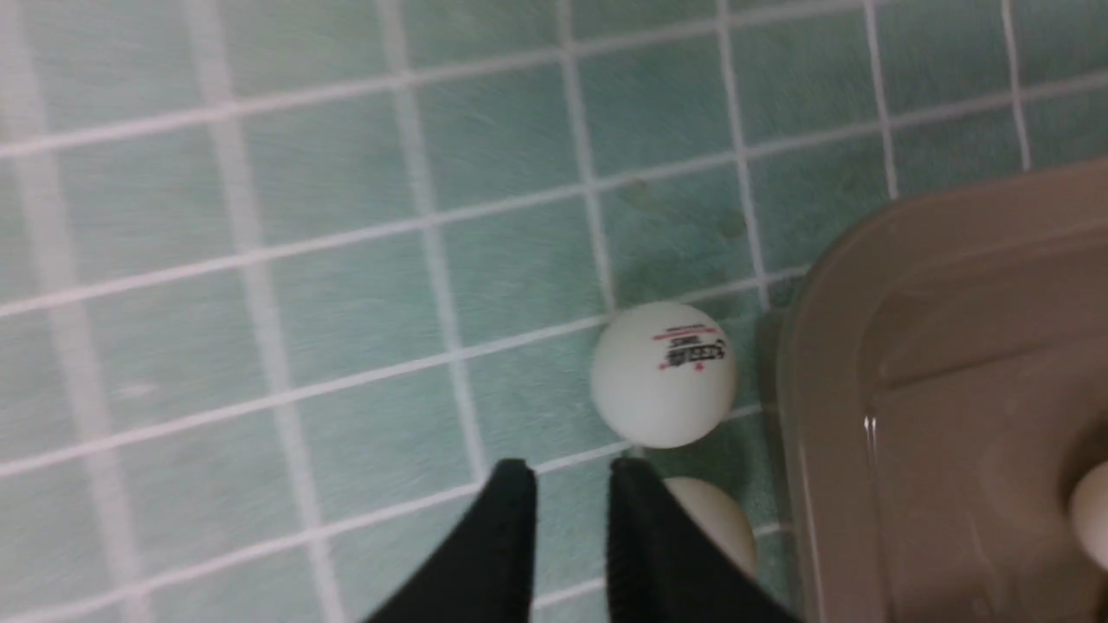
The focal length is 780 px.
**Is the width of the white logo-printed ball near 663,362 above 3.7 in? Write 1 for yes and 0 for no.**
0

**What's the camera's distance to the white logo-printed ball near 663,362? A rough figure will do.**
8 in.

